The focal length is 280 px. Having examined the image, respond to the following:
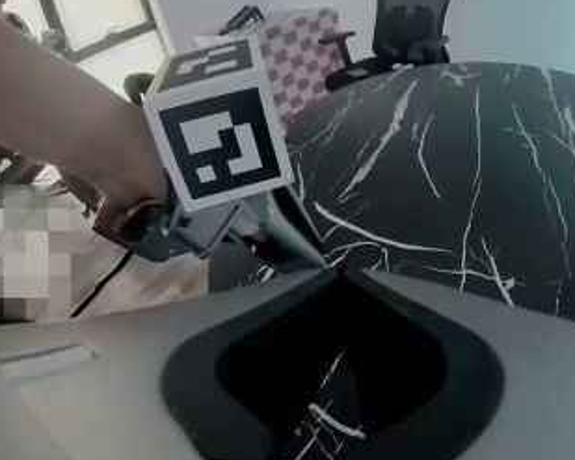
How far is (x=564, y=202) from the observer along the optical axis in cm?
23.8

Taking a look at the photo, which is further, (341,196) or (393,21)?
(393,21)

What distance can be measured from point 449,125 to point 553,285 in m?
0.297

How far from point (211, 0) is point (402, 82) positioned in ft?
8.820

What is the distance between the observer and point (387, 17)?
3.882ft

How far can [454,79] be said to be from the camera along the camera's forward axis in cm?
47.3

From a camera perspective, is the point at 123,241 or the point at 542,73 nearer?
the point at 123,241

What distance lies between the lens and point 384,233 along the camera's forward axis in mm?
314

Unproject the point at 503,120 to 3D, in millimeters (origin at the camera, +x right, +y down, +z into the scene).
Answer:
(355, -160, 350)

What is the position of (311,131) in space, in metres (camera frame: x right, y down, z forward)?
(0.041, -0.179, 0.494)

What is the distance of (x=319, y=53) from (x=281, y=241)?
1.516 meters

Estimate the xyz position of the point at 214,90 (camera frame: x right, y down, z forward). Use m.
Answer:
(-0.037, -0.064, 0.124)

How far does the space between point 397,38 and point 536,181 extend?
140.4 cm

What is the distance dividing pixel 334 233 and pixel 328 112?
0.301 metres

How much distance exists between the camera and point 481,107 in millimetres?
387

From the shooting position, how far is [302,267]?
0.803 feet

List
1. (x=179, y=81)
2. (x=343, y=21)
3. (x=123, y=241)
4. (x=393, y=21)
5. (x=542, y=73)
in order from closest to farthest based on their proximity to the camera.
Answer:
(x=179, y=81), (x=123, y=241), (x=542, y=73), (x=393, y=21), (x=343, y=21)

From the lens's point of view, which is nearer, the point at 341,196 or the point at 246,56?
the point at 246,56

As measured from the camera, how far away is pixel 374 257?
0.301m

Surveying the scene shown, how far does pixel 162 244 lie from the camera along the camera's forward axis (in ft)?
0.699

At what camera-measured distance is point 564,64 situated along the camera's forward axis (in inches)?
33.79

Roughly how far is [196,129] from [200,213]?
53mm

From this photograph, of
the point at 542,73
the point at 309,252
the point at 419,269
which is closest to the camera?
the point at 309,252
